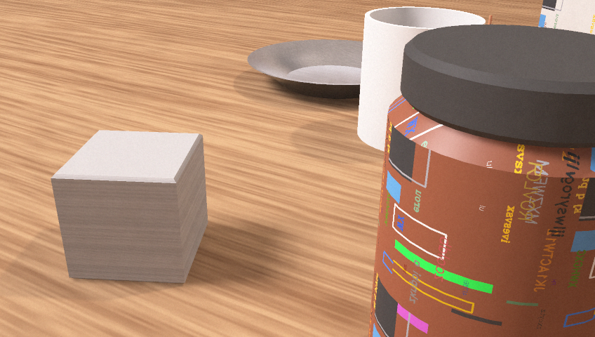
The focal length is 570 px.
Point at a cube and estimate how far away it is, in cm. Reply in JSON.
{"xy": [132, 206], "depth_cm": 23.1}
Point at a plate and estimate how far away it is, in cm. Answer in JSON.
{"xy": [313, 67], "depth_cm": 55.3}
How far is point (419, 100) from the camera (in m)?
0.141
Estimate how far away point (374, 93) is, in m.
0.373
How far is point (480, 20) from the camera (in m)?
0.368
